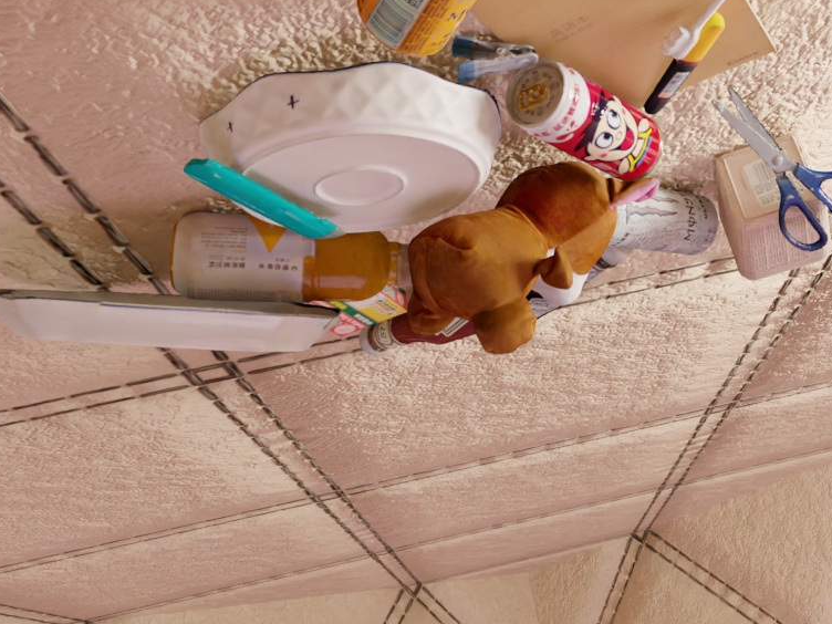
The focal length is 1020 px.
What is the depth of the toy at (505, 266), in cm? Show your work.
Edges: (403, 318), (657, 182)
Actual span parallel to the image plane ≈ 22.4 cm
Span in the image = √((657 − 403)² + (318 − 182)²) = 288 px
Distance from the camera = focal length × actual span ÷ span in the image = 1020 × 22.4 ÷ 288 = 79.3 cm
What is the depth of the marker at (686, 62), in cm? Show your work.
Edges: (722, 16), (645, 112)
Actual span parallel to the image plane ≈ 8.8 cm
Span in the image = √((722 − 645)² + (112 − 16)²) = 123 px
Distance from the camera = focal length × actual span ÷ span in the image = 1020 × 8.8 ÷ 123 = 73.0 cm
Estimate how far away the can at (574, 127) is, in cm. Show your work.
Edges: (509, 81), (657, 161)
Actual span parallel to the image plane ≈ 12.1 cm
Span in the image = √((657 − 509)² + (161 − 81)²) = 168 px
Distance from the camera = focal length × actual span ÷ span in the image = 1020 × 12.1 ÷ 168 = 73.5 cm
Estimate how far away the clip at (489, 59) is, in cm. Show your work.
Edges: (457, 70), (538, 56)
Actual span parallel to the image plane ≈ 5.4 cm
Span in the image = √((538 − 457)² + (70 − 56)²) = 82 px
Distance from the camera = focal length × actual span ÷ span in the image = 1020 × 5.4 ÷ 82 = 67.2 cm
